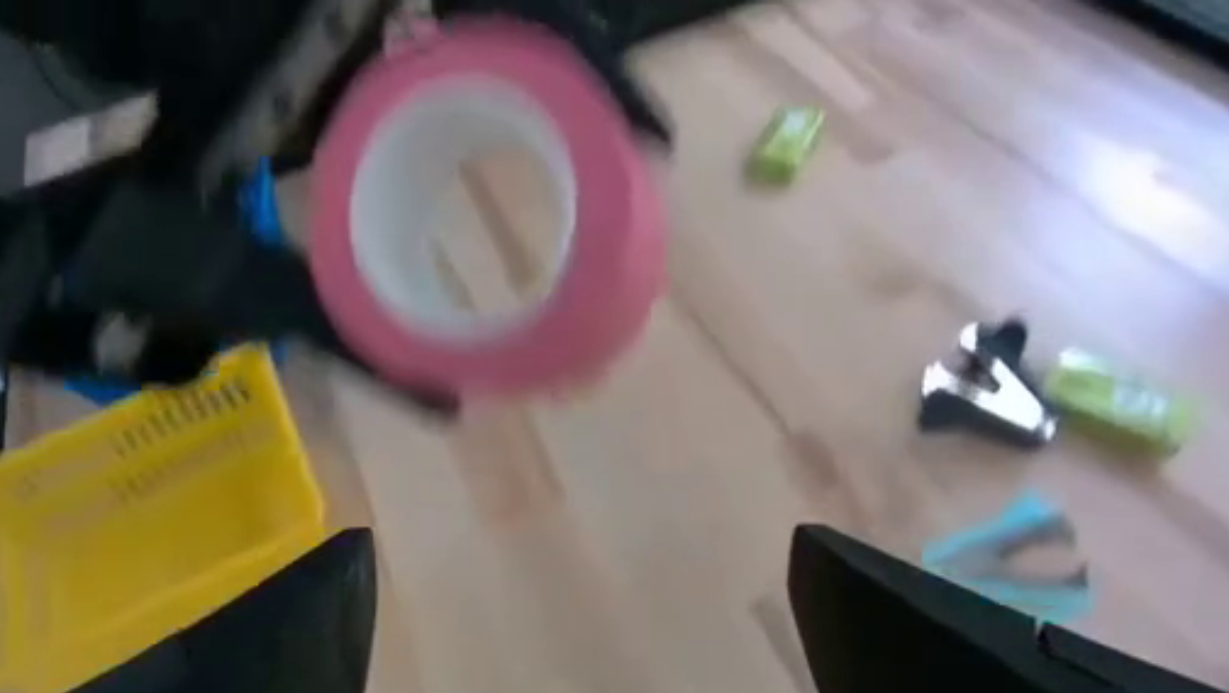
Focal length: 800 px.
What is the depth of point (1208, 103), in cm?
44.2
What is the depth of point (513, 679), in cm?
31.8
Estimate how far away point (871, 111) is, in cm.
48.9
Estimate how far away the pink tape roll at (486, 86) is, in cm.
14.6
